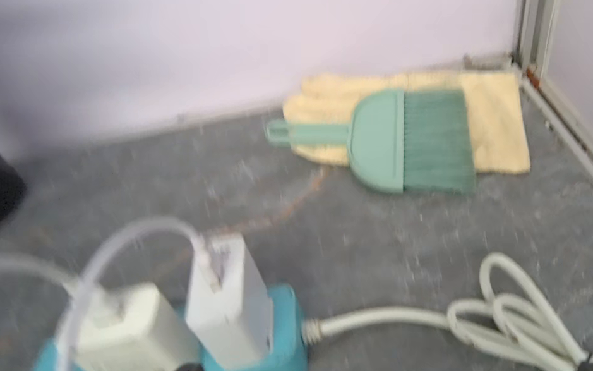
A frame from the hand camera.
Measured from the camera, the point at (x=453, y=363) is 26.1 centimeters away.
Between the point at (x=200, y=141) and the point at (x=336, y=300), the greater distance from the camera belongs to the point at (x=200, y=141).
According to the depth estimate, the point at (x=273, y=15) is 44.5 centimeters from the camera.
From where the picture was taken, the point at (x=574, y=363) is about 22.2 centimeters away.
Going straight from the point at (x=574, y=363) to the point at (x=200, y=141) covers 39.0 centimeters.
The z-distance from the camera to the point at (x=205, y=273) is 25.0 centimeters.
